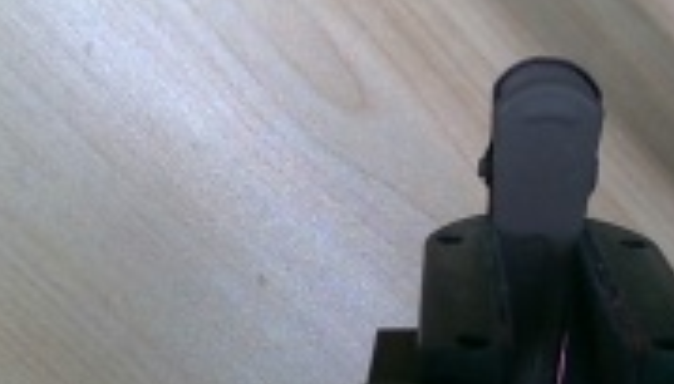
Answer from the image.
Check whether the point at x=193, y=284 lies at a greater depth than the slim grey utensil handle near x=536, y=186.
yes
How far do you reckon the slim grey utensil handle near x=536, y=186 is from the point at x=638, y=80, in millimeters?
~74 millimeters
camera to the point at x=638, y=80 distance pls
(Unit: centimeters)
~14.9 centimeters
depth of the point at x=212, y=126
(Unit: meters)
~0.166 meters
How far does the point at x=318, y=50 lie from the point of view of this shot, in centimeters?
~16.0 centimeters
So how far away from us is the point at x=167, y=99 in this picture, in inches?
~6.6 inches
